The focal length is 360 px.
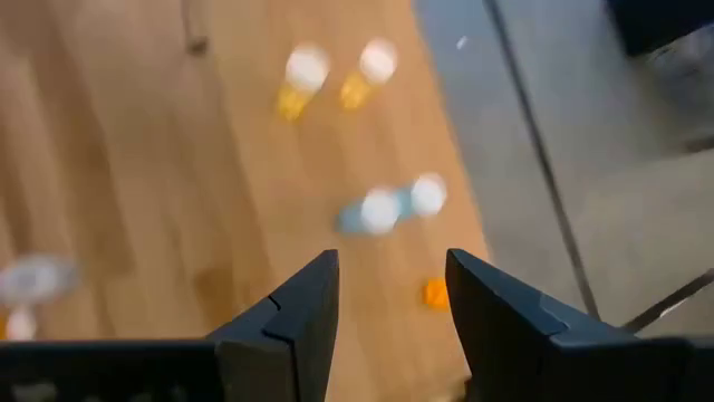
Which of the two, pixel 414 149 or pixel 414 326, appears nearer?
pixel 414 326

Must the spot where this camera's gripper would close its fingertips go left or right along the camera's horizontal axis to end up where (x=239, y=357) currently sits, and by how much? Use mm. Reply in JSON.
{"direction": "left", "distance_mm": 24}

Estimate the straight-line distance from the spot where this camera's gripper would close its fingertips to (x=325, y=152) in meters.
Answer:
0.199

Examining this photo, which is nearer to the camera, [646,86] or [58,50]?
[58,50]

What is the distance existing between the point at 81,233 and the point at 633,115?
2.678 m

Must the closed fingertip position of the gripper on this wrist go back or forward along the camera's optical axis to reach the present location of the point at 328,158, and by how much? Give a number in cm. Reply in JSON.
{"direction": "forward", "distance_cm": 18.5}

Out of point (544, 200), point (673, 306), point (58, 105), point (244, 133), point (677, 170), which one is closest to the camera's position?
point (244, 133)

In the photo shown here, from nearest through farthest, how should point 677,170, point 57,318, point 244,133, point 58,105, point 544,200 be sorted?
point 244,133 < point 57,318 < point 58,105 < point 544,200 < point 677,170

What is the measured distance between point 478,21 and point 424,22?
327 millimetres

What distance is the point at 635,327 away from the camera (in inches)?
73.28

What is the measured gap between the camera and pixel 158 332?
1.159ft

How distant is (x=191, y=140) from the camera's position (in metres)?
0.393

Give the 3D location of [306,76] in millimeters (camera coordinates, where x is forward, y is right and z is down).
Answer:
(232, -38, -80)

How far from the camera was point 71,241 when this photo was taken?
1.107 feet

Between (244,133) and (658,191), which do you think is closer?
(244,133)

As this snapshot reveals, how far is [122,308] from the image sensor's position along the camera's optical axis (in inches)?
13.57

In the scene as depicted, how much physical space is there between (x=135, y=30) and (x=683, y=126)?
3.065 metres

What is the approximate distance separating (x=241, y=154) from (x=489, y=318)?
9.16 inches

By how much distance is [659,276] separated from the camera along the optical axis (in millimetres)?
2010

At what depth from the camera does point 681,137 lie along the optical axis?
231.4cm

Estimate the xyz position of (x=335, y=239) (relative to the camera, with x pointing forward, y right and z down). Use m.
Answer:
(0.286, -0.023, 0.031)

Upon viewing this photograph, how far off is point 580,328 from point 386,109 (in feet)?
0.927

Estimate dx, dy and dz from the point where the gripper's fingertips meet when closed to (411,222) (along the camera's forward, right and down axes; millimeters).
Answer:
(205, 30, 1)

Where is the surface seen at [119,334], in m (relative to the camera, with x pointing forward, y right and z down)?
(0.341, -0.234, 0.127)

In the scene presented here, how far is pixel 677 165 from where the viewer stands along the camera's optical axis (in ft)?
7.403

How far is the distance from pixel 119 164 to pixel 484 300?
0.399 m

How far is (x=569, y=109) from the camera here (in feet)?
6.397
